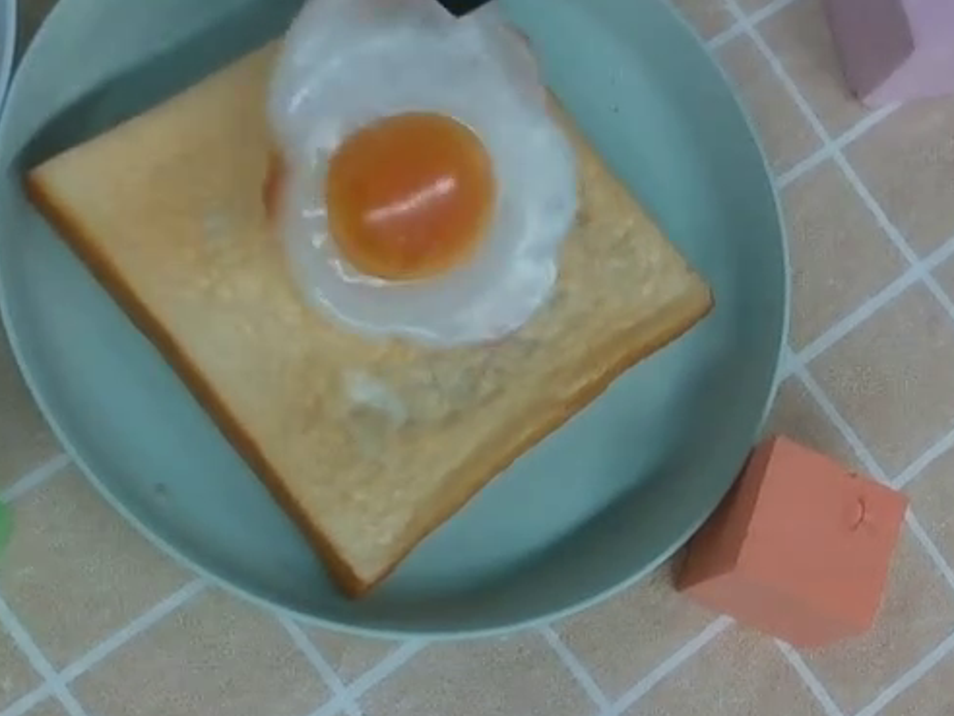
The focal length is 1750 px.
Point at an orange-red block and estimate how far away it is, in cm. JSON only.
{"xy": [792, 544], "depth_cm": 39.5}
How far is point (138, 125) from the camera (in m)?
0.39
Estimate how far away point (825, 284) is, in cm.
45.0
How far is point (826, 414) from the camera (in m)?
0.44
